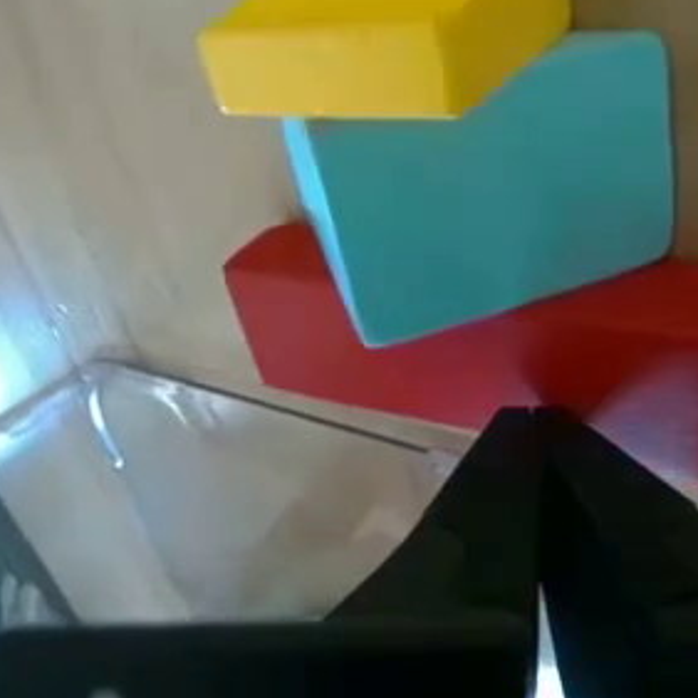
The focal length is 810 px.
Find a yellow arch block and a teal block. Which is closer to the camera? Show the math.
Yellow arch block: at (404, 3), depth ≈ 7.3 cm
Teal block: at (481, 211), depth ≈ 9.5 cm
Depths: 7.3 < 9.5
Closer: yellow arch block
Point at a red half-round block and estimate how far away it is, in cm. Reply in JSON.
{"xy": [620, 350], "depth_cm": 9.9}
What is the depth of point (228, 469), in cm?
19.0
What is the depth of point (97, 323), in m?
0.18
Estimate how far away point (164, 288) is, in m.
0.16
